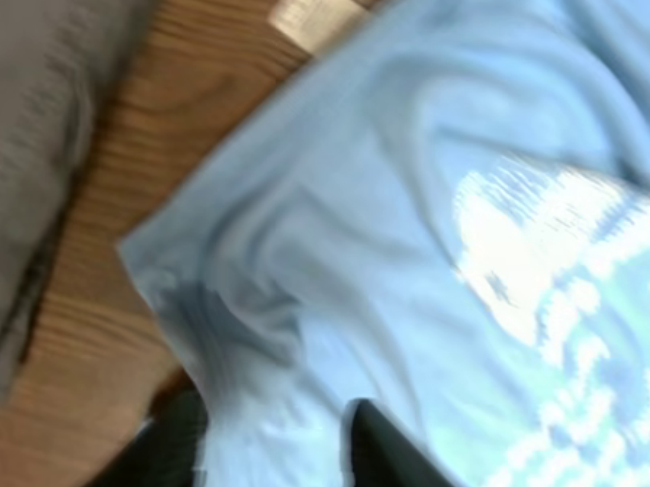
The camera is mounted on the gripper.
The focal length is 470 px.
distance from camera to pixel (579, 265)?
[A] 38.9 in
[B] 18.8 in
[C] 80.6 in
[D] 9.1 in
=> [D]
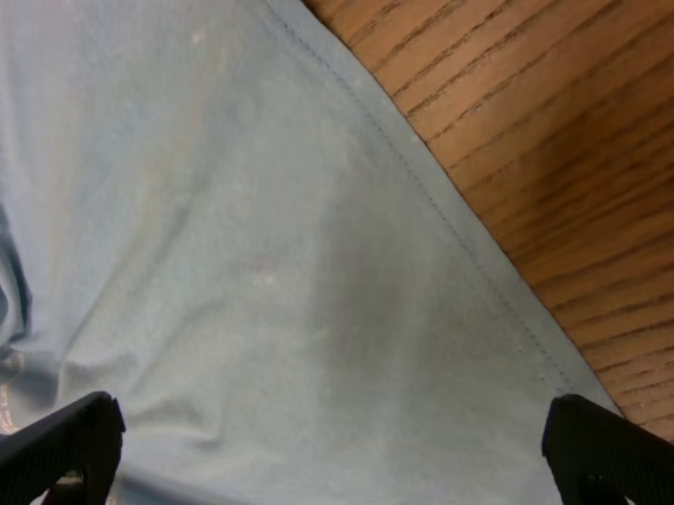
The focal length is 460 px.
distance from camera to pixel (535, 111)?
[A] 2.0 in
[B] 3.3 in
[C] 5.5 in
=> [C]
